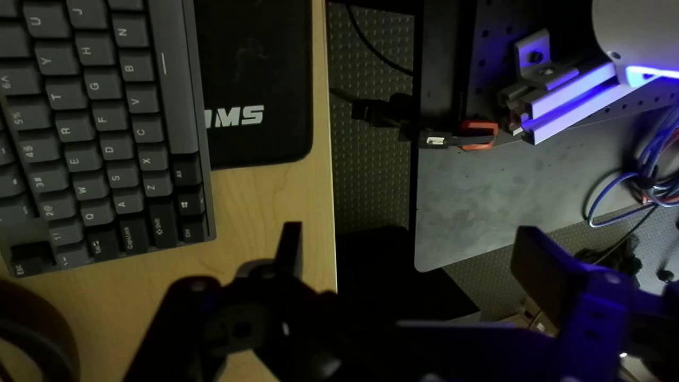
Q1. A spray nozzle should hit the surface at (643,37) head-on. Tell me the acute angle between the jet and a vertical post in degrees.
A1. 83

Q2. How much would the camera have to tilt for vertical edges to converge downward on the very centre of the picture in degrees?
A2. 37

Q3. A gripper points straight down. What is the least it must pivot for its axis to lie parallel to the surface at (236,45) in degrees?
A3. 84

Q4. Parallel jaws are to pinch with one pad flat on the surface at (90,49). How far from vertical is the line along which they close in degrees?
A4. 9

